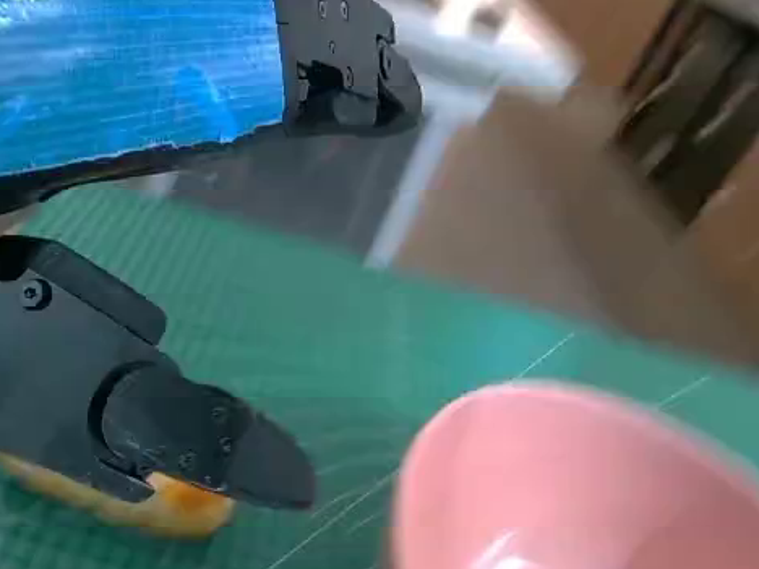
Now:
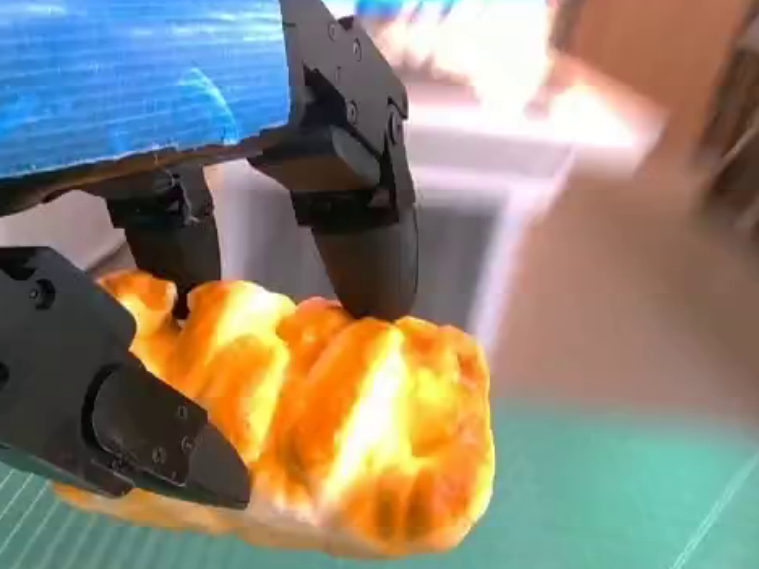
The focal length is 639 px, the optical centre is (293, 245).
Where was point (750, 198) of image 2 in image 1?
[655, 142]
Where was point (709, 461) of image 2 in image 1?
[541, 332]
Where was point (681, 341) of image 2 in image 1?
[565, 259]
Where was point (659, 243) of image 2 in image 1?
[568, 170]
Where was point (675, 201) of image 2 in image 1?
[591, 134]
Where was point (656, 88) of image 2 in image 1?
[600, 21]
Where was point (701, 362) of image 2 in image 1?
[577, 279]
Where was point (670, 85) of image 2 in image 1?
[614, 20]
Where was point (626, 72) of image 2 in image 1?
out of view
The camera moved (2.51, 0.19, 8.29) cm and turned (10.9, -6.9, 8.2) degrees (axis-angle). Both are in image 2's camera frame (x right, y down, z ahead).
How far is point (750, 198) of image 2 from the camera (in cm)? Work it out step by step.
Match in image 1: (655, 142)
Lens distortion: small
With the camera's turn undone = (655, 142) rotated by (-10.9, 6.9, -8.2) degrees = (744, 202)
Parallax in x = 744 - 750 = -6 px, too small to triangulate
Depth by eye ≈ 246.6 cm
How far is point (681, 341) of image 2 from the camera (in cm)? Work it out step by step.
Match in image 1: (565, 259)
Lens distortion: small
With the camera's turn undone = (565, 259) rotated by (-10.9, 6.9, -8.2) degrees = (675, 339)
Parallax in x = 675 - 681 = -6 px, too small to triangulate
Depth by eye ≈ 171.2 cm
